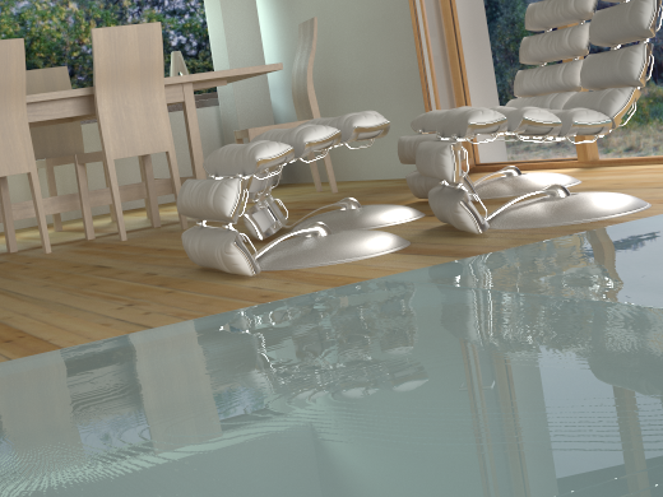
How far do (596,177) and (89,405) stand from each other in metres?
3.50

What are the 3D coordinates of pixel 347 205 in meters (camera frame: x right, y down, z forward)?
(0.06, -0.17, 4.49)

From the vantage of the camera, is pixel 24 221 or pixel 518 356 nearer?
pixel 518 356

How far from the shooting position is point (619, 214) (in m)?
3.59

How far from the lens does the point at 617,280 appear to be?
2.49 metres

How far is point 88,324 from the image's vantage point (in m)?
2.91

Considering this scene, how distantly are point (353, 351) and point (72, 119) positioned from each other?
4.64 meters

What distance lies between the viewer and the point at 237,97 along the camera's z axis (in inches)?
306

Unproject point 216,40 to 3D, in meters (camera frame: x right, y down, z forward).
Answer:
(-0.81, -1.47, 7.85)

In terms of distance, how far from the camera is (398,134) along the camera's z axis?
6849mm

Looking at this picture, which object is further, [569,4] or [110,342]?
[569,4]

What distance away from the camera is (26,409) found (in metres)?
2.03

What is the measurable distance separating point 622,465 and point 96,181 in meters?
6.71

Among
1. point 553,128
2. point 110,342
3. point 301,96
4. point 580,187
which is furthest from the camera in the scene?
point 301,96

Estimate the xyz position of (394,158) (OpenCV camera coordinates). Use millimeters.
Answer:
(384, -550, 6937)

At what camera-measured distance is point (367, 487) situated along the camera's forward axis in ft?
4.52

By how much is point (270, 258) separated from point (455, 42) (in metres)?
3.26

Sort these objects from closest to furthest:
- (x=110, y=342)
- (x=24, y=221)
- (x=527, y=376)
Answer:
(x=527, y=376) → (x=110, y=342) → (x=24, y=221)

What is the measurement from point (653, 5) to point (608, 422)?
7.57 feet

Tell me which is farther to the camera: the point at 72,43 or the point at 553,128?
the point at 72,43

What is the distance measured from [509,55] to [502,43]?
0.76 feet

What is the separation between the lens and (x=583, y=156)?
5703mm

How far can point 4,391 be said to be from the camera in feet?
7.25
